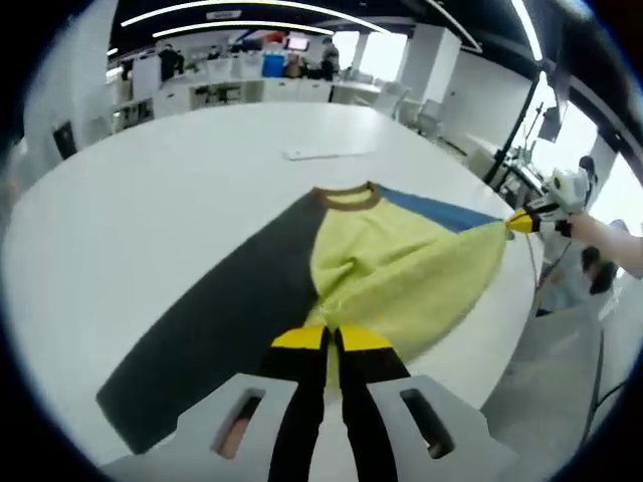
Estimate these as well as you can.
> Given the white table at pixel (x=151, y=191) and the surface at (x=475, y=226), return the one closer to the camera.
The closer one is the white table at pixel (x=151, y=191).
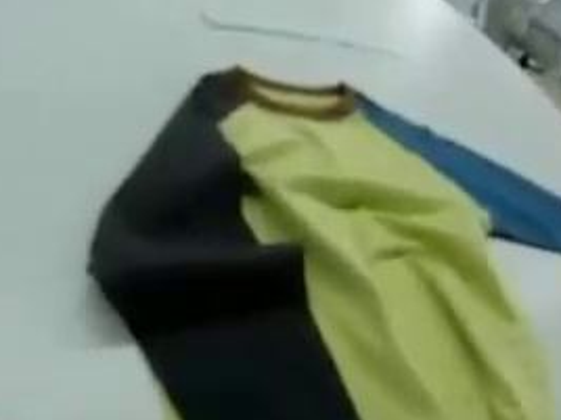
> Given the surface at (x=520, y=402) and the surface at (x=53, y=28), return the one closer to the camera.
The closer one is the surface at (x=520, y=402).
